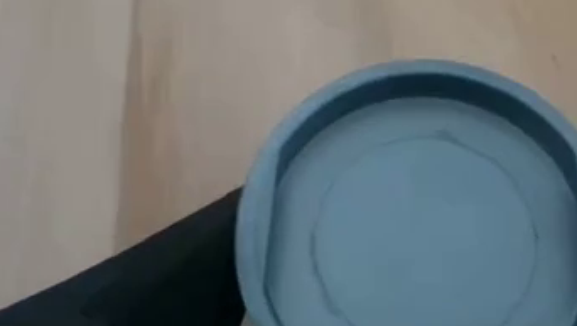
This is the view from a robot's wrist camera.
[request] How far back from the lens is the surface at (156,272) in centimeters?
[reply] 7.6 cm
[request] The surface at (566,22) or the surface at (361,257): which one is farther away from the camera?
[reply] The surface at (566,22)
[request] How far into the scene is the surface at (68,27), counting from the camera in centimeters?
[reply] 16.3 cm
